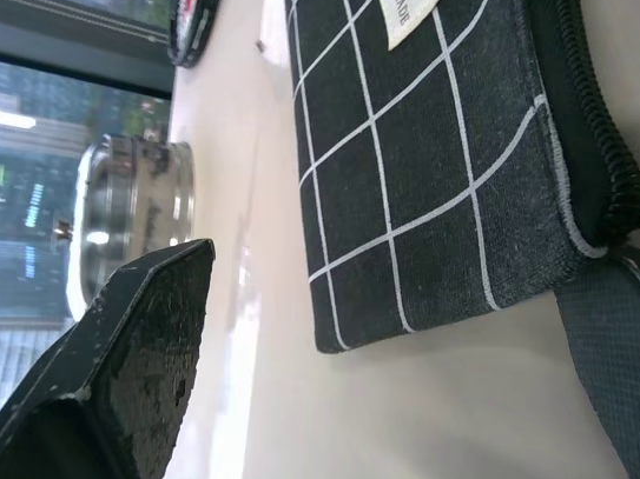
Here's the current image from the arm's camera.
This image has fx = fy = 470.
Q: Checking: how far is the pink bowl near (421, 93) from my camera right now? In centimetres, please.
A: I can't tell, because I don't see any pink bowl.
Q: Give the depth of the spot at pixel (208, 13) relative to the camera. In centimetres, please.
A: 44.6 cm
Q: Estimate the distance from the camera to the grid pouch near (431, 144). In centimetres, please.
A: 11.7 cm
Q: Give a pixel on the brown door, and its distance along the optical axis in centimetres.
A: The camera can't see the brown door from here.
